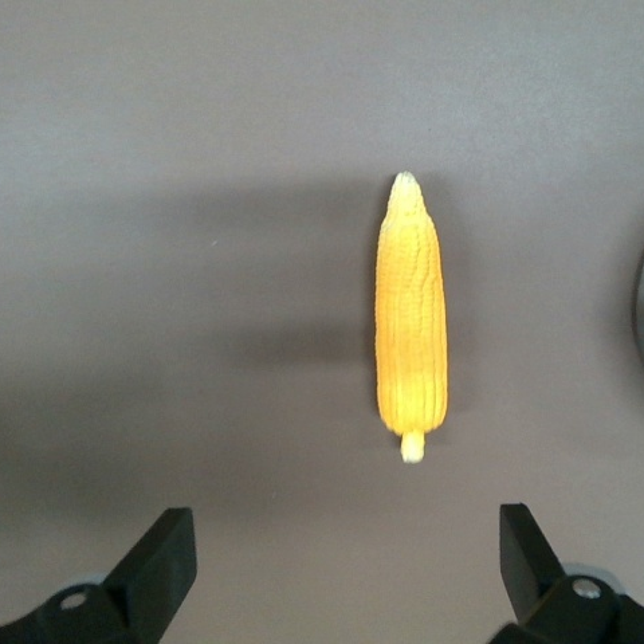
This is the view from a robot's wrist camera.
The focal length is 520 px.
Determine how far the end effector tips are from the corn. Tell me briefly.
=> 8 inches in a straight line.
